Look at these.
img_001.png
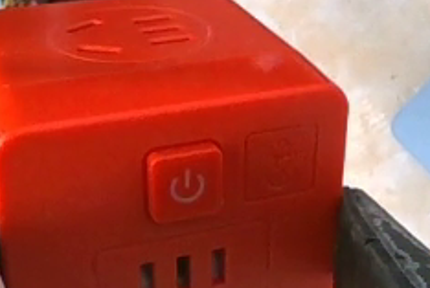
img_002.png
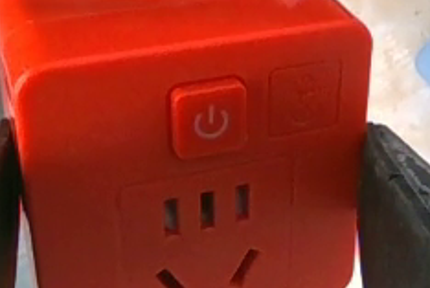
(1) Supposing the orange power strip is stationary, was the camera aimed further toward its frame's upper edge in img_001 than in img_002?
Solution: yes
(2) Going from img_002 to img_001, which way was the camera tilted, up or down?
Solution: up
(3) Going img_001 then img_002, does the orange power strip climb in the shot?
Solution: yes
